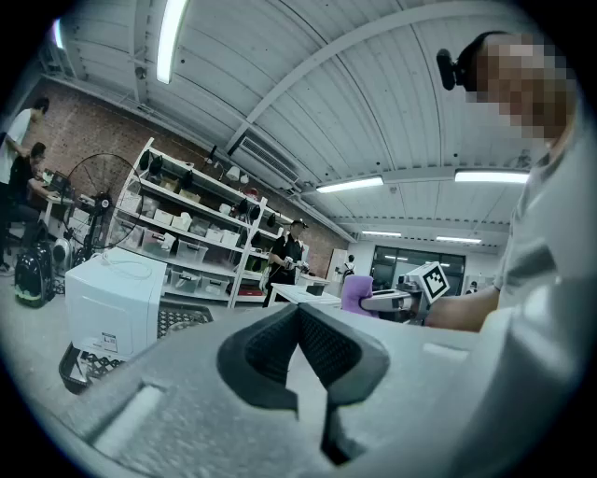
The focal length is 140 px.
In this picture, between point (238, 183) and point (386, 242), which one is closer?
point (238, 183)

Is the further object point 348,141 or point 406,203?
point 406,203

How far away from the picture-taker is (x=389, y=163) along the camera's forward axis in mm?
1780

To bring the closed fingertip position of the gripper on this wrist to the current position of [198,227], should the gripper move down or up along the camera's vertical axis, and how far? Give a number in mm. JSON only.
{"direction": "up", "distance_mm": 173}

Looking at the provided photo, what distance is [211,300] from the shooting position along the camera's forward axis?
2034mm

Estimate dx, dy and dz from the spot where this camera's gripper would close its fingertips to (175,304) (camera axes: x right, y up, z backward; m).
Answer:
(-0.748, -0.363, -0.534)

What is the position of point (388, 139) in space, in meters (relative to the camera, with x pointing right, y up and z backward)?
(1.145, 1.226, -1.407)

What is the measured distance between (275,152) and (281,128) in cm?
55.6

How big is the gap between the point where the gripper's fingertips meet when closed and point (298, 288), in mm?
1718

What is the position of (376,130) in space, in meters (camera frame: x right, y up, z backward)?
(0.946, 1.284, -1.347)

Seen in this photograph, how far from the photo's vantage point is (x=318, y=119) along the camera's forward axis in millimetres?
1473

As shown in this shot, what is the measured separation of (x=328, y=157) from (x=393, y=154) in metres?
0.992

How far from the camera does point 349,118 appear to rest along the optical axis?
52.46 inches

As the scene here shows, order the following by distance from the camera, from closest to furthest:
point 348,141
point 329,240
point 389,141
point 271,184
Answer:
point 389,141, point 348,141, point 271,184, point 329,240

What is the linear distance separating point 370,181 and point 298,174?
1.531 meters

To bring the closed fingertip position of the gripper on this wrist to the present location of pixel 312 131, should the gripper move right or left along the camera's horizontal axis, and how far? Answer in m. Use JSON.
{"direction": "right", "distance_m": 0.194}

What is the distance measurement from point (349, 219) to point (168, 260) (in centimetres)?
444.3

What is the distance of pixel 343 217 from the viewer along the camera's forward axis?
4.452m

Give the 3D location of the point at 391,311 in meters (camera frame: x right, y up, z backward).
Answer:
(0.177, -0.144, -0.222)

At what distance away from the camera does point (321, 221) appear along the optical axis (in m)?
4.275

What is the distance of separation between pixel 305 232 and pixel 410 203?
8.954ft

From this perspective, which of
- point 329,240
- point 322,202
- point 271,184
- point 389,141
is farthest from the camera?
point 329,240

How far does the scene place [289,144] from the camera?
206.3 cm

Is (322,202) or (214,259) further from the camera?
(322,202)

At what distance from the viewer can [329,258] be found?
505.6cm

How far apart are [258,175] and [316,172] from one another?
119.7 cm

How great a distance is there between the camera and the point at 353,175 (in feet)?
7.881
